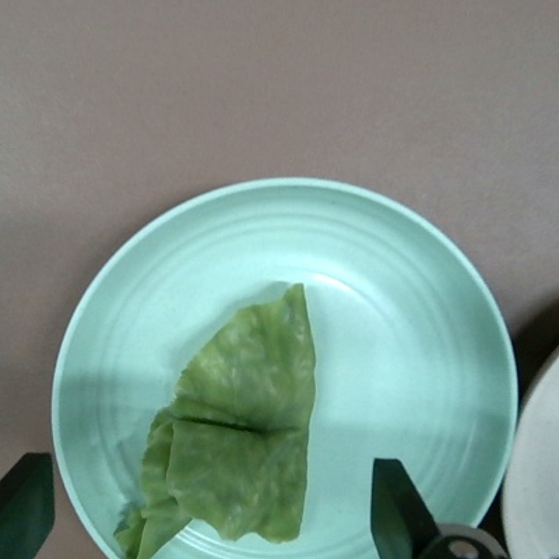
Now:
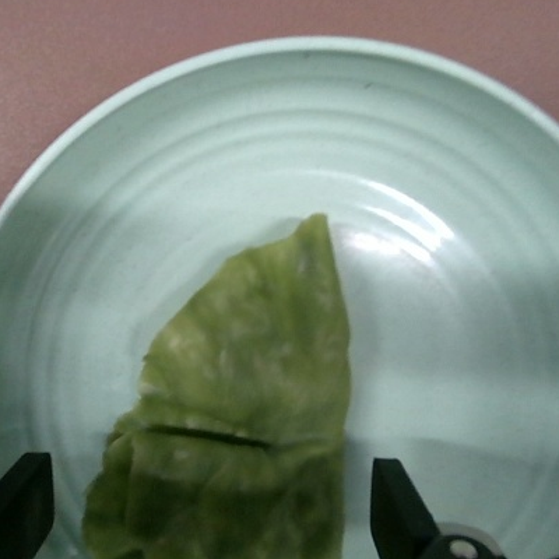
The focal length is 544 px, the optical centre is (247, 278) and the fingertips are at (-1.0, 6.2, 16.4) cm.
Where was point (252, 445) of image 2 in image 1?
[250, 430]
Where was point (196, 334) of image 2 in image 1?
[218, 357]
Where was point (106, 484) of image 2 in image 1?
[154, 453]
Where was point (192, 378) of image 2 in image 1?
[213, 385]
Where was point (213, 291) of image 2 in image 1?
[229, 330]
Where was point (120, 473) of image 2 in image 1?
[163, 446]
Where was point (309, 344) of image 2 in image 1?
[289, 366]
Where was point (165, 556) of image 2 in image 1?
[191, 502]
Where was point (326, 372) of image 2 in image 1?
[299, 384]
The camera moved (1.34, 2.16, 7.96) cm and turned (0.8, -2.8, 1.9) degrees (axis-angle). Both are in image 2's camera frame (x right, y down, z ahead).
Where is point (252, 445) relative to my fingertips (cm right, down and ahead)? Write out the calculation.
In image 1: (250, 430)
Lens distortion: small
Corrected for the turn = (250, 430) rotated by (-0.8, 2.8, -1.9) degrees = (282, 438)
Shift in x = 282 - 252 = 30 px
Pixels from centre = 282 - 247 = 35 px
Depth = (focal length * move right - pixels from centre * move ahead) / shift = (544 * 1.34 - 35 * 7.96) / 30 = (728.96 - 278.6) / 30 = 450.36 / 30 = 15.0 cm
Right of the camera = (x - centre x) * depth / focal length = (252 - 247) * 15.0 / 544 = 0.1 cm
Down from the camera = (y - centre y) * depth / focal length = (445 - 278) * 15.0 / 544 = 4.6 cm
Offset = (right, down, depth) - fingertips = (0.1, 4.6, 15.0) - (-1.0, 6.2, 16.4) = (1.1, -1.6, -1.4) cm
Is that point where the fingertips would close? maybe
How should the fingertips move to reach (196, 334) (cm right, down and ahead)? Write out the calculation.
In image 1: (218, 357)
Lens distortion: small
Corrected for the turn = (218, 357) rotated by (-0.8, 2.8, -1.9) degrees = (247, 365)
Shift in x = 247 - 196 = 51 px
Pixels from centre = 247 - 247 = 0 px
Depth = (focal length * move right - pixels from centre * move ahead) / shift = (544 * 1.34 - 0 * 7.96) / 51 = (728.96 - 0) / 51 = 728.96 / 51 = 14.3 cm
Right of the camera = (x - centre x) * depth / focal length = (196 - 247) * 14.3 / 544 = -1.3 cm
Down from the camera = (y - centre y) * depth / focal length = (334 - 278) * 14.3 / 544 = 1.5 cm
Offset = (right, down, depth) - fingertips = (-1.3, 1.5, 14.3) - (-1.0, 6.2, 16.4) = (-0.3, -4.7, -2.1) cm
Is that point where the fingertips would close? no
